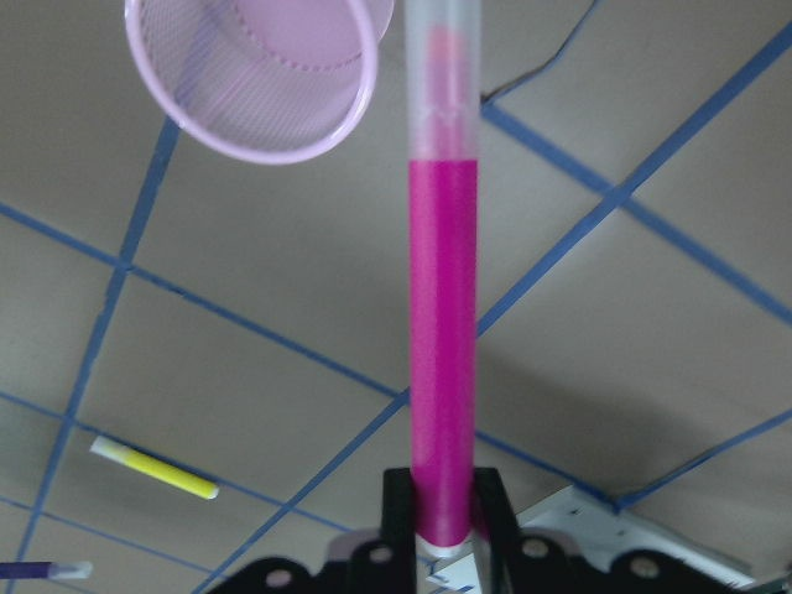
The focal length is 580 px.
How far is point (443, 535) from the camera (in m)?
0.14
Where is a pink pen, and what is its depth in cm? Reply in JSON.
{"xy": [443, 27], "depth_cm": 11.3}
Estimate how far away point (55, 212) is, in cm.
39.1
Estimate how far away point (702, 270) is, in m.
0.36
